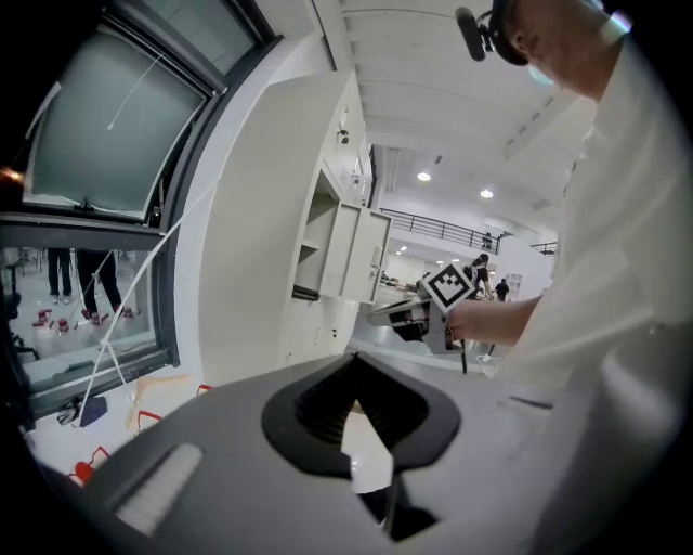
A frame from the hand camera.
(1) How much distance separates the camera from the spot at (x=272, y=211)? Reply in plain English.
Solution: The camera is 42.2 cm from the spot at (x=272, y=211).
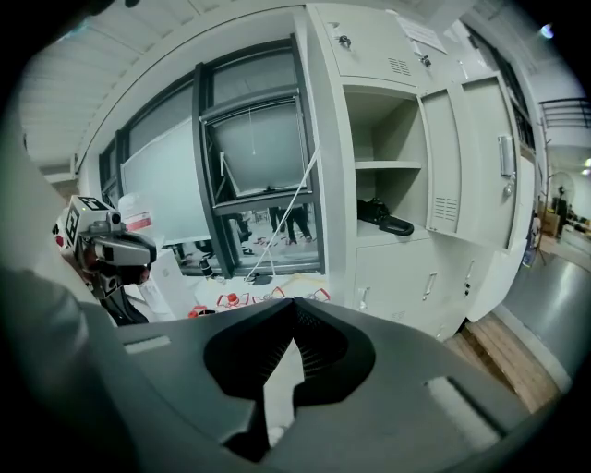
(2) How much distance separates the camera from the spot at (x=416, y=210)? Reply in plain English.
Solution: The camera is 40.2 cm from the spot at (x=416, y=210).
